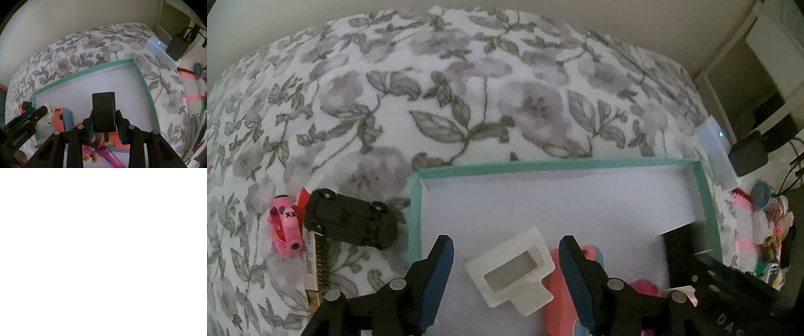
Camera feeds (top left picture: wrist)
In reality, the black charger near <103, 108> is 2.7 cm wide.
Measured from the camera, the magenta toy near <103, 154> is 10.3 cm away.
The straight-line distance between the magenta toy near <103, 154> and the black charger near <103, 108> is 8.5 cm.
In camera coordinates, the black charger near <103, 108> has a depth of 9.4 cm.
